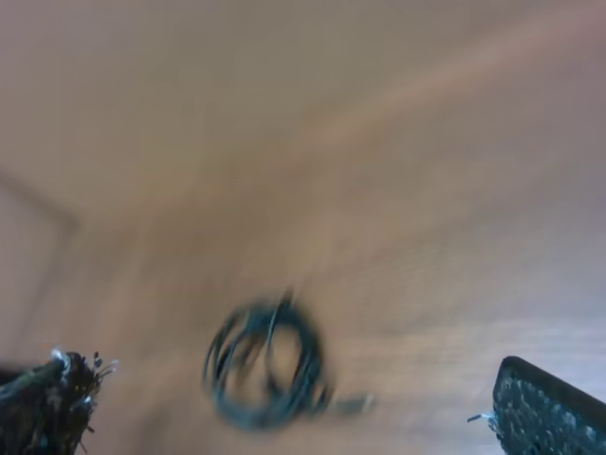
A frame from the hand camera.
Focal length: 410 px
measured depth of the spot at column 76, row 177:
37.3 inches.
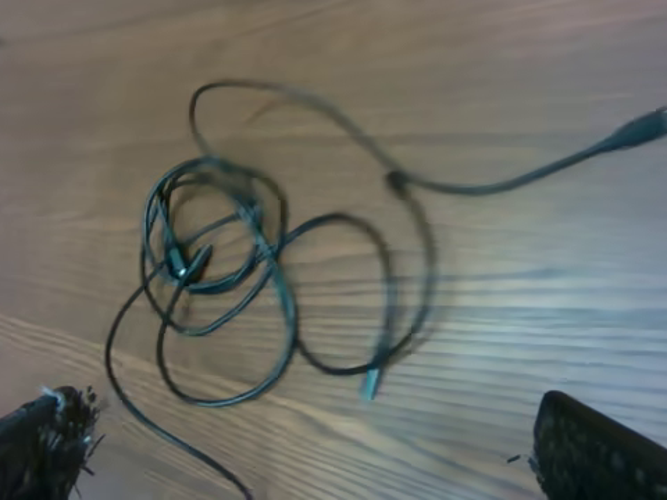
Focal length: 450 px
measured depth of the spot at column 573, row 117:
11.9 inches.
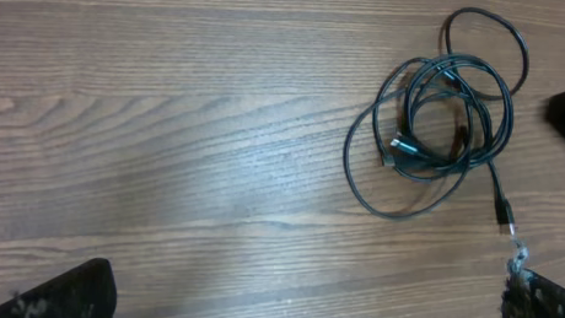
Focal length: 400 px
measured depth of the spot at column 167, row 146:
15.2 inches.
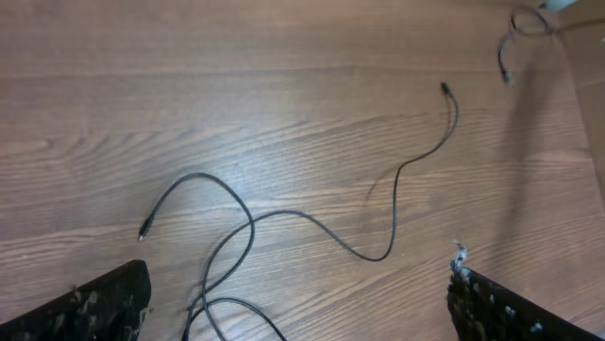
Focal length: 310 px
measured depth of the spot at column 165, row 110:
18.0 inches.
